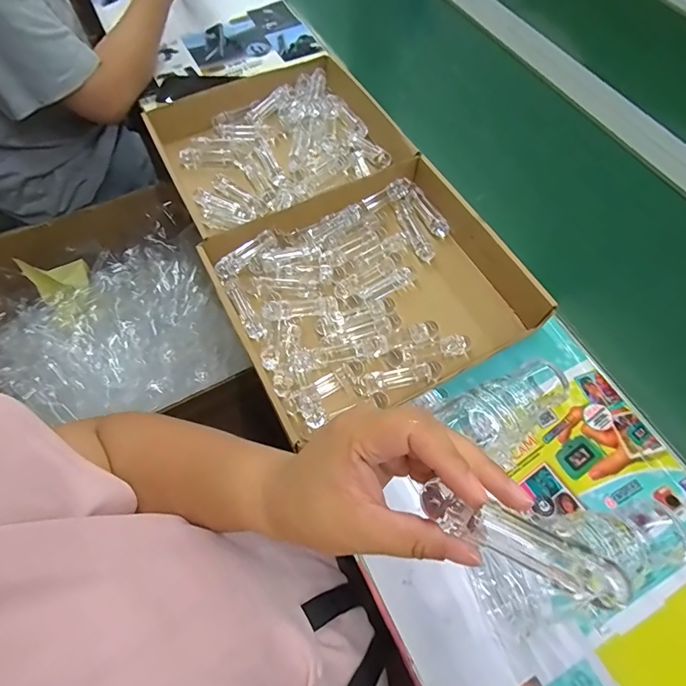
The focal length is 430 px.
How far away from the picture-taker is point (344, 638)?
1.294 feet

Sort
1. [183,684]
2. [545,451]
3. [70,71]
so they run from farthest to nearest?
[70,71] > [545,451] > [183,684]

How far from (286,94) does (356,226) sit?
0.277 m

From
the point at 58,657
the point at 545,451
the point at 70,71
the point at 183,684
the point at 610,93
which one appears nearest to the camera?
the point at 58,657

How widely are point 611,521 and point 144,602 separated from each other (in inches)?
14.69

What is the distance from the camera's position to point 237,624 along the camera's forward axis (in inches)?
9.23

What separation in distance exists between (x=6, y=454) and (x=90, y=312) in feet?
1.682

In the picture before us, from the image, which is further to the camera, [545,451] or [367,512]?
[545,451]

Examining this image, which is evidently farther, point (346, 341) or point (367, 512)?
point (346, 341)

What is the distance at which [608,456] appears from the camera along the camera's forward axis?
436 millimetres

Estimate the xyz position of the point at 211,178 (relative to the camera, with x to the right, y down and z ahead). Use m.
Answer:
(-0.190, -0.238, 0.616)

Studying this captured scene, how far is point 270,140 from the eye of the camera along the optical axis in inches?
25.52

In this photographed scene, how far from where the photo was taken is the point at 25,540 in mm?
200

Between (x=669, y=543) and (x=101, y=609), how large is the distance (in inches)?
17.88

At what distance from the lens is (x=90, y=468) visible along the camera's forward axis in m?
0.279

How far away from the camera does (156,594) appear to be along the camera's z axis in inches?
8.67

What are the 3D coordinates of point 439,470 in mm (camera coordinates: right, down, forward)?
(42, 56, 186)

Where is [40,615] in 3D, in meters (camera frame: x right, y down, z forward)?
(-0.130, 0.117, 0.183)

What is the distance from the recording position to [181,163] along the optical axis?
62.4cm

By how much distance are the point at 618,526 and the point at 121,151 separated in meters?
0.982

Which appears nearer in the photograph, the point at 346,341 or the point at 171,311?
the point at 346,341

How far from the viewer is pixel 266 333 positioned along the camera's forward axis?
1.599 feet

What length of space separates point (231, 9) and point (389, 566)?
3.283ft
